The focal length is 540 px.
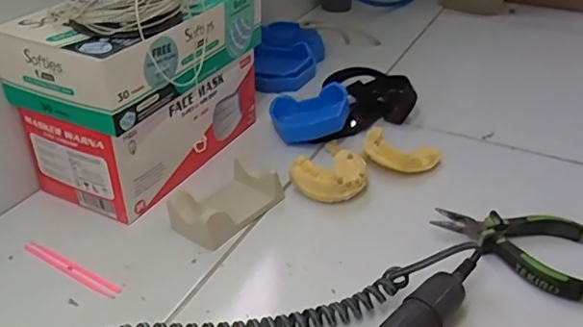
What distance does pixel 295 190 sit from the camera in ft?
1.527

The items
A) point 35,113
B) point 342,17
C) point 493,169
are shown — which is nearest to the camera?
point 35,113

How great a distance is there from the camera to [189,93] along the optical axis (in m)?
0.447

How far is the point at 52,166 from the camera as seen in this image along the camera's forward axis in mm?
440

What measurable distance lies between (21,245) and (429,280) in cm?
30.3

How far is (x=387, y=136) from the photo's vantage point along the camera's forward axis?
0.563 meters

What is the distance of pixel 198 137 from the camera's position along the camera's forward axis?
1.549 ft

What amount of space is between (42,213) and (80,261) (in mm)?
63

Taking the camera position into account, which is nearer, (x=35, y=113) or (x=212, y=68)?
(x=35, y=113)

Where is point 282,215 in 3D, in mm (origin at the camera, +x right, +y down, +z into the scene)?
(-8, 43, 441)

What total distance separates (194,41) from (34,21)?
11.8 centimetres

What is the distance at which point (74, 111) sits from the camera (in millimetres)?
385

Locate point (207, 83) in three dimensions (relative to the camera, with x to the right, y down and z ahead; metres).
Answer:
(-0.073, -0.070, 0.467)

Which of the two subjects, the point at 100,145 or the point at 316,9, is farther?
the point at 316,9

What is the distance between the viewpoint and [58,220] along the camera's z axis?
434 millimetres

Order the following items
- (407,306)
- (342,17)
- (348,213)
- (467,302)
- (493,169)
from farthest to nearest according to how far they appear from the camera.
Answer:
(342,17), (493,169), (348,213), (467,302), (407,306)

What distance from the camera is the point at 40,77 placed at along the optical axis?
1.249ft

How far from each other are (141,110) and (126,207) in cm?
8.4

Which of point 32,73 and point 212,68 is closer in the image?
point 32,73

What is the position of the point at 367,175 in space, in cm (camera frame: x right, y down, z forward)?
(6.8, 1.1, 48.1)

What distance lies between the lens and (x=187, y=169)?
0.478 metres

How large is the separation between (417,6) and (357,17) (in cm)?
9.4

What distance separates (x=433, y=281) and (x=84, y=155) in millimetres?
270
